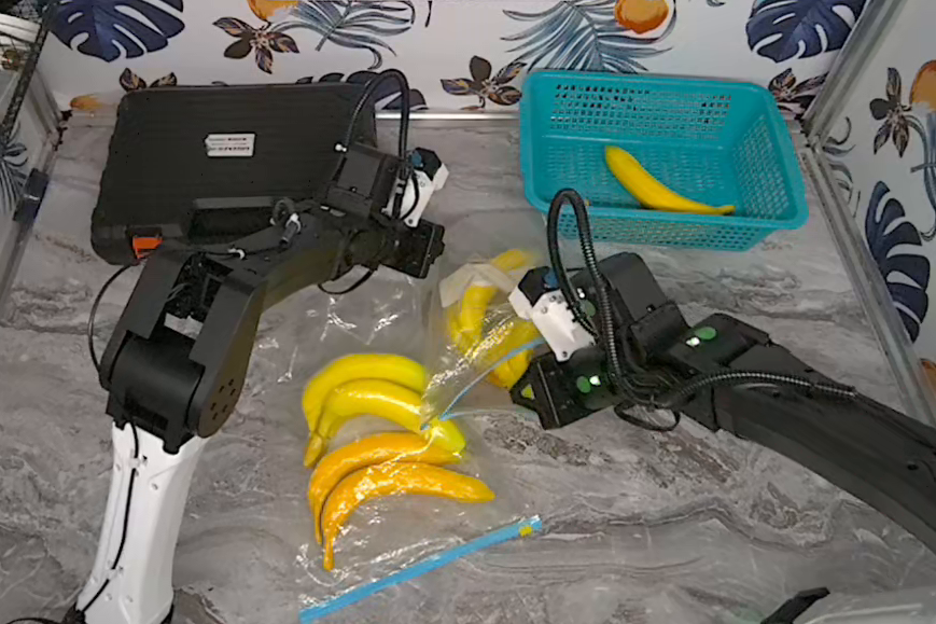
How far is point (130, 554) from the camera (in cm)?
62.5
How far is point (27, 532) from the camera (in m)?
0.854
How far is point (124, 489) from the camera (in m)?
0.613
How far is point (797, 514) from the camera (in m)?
0.865
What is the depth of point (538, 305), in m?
0.781
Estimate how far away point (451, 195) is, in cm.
115.0
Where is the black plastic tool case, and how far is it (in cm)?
(220, 160), 109.2 cm
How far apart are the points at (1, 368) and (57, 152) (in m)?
0.379
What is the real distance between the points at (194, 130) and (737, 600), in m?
0.868
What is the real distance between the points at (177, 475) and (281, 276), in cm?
17.6
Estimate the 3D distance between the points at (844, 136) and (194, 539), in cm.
106.8
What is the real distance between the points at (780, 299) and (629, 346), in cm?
49.2
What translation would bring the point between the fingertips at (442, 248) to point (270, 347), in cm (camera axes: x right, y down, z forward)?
-20.7, 11.2, -8.8
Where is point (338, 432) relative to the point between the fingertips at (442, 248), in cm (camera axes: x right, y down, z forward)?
-12.5, 20.4, -11.8
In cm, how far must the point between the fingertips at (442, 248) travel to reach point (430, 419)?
27.1
